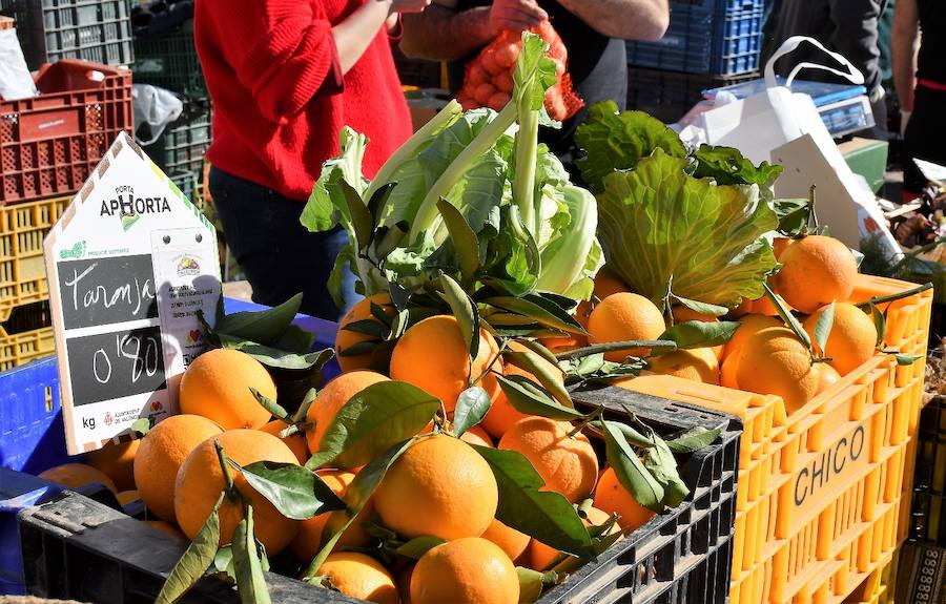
Input: What depth would a depth sensor at the camera report for pixel x=115, y=88? Use a full sentence.
Output: From the viewpoint of this photo, pixel x=115, y=88 is 236 cm away.
Input: Quick sanity check: the pile of orange at pixel x=760, y=328 more than 300 cm out from the camera? Reply YES or NO.
Output: NO.
Input: What distance separates pixel x=576, y=208 from the camera? Use a full sentence.
Output: From where the picture was taken, pixel x=576, y=208 is about 152 cm away.
Input: 100 cm — is the leafy green vegetable at pixel x=469, y=192 closer than that to the camera? Reply YES or NO.
Output: NO.
Input: For this image, determine the depth of pixel x=473, y=244. Use a full sentence.
Output: The depth at pixel x=473, y=244 is 142 cm.
Input: How far is pixel x=504, y=217 from where the picture was taken? Use a full sentence.
Output: The estimated depth of pixel x=504, y=217 from the camera is 146 cm.
